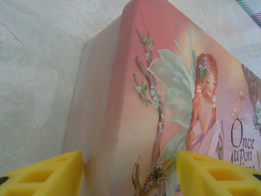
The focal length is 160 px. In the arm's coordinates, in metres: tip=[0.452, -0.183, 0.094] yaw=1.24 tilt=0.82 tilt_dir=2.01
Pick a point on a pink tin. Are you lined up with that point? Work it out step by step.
Pink tin: at (134, 102)
Where the gripper would land, going straight down: (129, 159)
Gap right in the picture: about -0.005 m (measured parallel to the ground, though from here the point appears right of the landing spot)
Gap up in the picture: about 0.033 m
Picture right, in the arm's axes = (cos(yaw), sin(yaw)) = (cos(1.24), sin(1.24)) = (0.325, 0.946)
Picture up, in the arm's axes = (-sin(yaw), cos(yaw)) = (-0.946, 0.325)
Move = gap right * picture right + gap up * picture up = -0.005 * (0.325, 0.946) + 0.033 * (-0.946, 0.325) = (-0.033, 0.006) m
New position = tip + move = (0.452, -0.183) + (-0.033, 0.006) = (0.419, -0.177) m
Distance to move = sqrt((-0.033)^2 + 0.006^2) = 0.034 m
Lined up (within 0.02 m)? 0.034 >= 0.02, so no
